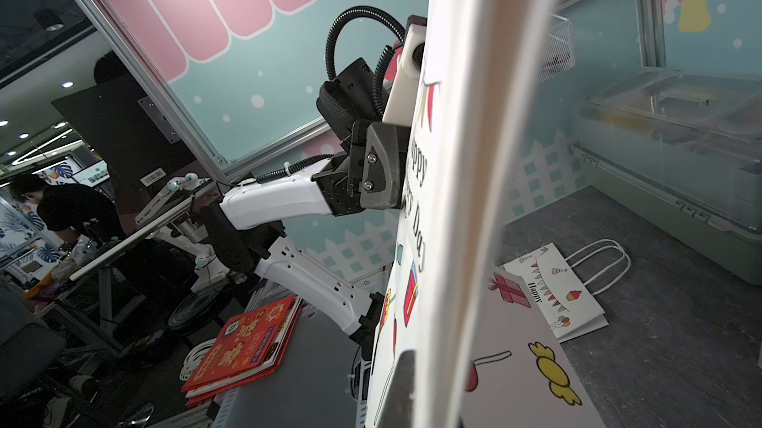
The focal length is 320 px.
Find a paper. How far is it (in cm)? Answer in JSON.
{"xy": [568, 304], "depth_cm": 55.8}
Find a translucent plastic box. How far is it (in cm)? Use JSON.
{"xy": [715, 136], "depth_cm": 44.5}
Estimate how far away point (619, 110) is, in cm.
61.6
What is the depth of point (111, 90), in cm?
72.0
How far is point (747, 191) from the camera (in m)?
0.406
